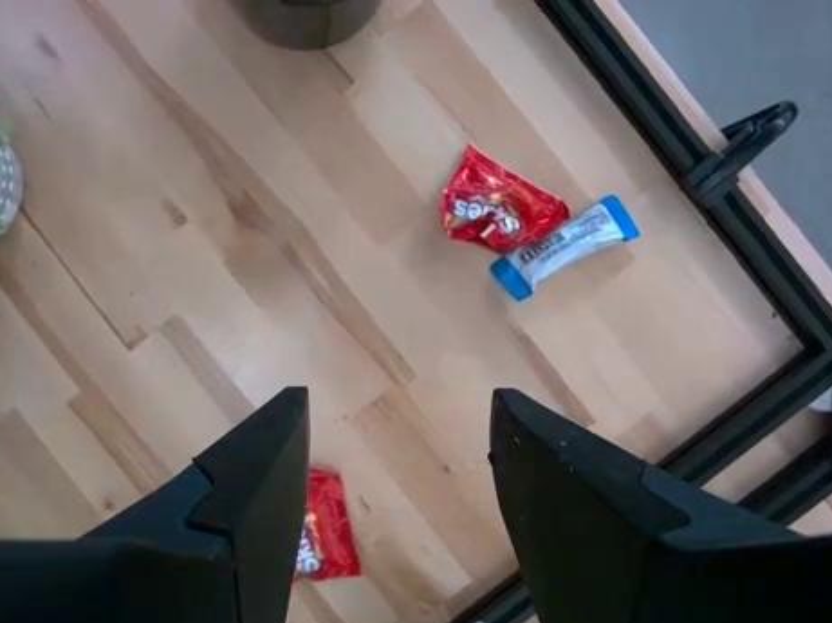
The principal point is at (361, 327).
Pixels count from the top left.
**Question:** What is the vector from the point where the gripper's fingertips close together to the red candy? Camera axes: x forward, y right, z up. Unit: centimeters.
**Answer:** (26.9, 7.9, 9.7)

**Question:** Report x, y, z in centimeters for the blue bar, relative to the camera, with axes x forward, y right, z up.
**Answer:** (37.0, 13.0, 4.7)

